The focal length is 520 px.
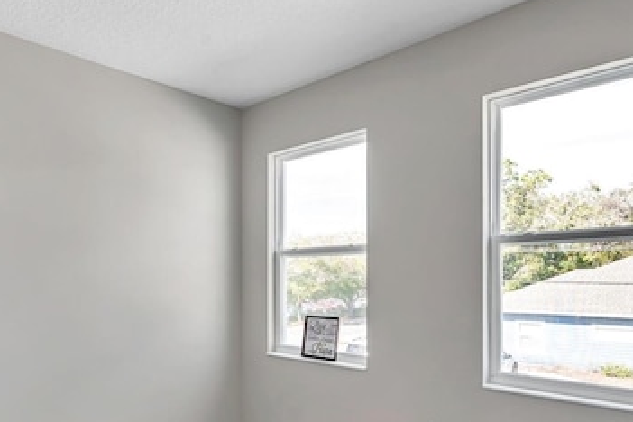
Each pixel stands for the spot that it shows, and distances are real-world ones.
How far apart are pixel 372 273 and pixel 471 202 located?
0.73 metres

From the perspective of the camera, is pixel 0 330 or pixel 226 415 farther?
pixel 226 415

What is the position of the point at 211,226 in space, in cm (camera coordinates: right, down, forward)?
(-80, 12, 388)

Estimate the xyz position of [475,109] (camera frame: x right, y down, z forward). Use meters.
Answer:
(0.80, -0.51, 2.98)

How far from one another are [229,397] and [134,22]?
8.75 ft

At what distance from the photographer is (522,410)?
2.64 m

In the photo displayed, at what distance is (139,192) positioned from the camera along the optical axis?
11.1 feet

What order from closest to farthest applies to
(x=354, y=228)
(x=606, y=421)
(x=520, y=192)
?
(x=606, y=421) → (x=520, y=192) → (x=354, y=228)

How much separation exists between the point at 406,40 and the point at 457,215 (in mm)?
1030

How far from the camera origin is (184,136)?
12.3 ft

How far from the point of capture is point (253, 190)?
406 centimetres

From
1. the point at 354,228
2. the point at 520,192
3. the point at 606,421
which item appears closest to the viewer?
the point at 606,421

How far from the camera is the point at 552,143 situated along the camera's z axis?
9.24 ft

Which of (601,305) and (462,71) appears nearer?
(601,305)

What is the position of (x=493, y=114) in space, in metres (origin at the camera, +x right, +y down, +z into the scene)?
(0.89, -0.48, 2.97)

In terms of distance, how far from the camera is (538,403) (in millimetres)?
2598

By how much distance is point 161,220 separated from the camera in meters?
3.51

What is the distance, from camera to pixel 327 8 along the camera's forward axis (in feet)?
9.08

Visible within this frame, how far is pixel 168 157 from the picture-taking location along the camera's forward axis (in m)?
3.60

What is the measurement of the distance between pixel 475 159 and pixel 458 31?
698 millimetres

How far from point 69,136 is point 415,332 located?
7.66ft

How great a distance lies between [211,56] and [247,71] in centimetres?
31

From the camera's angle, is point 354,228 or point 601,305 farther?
point 354,228
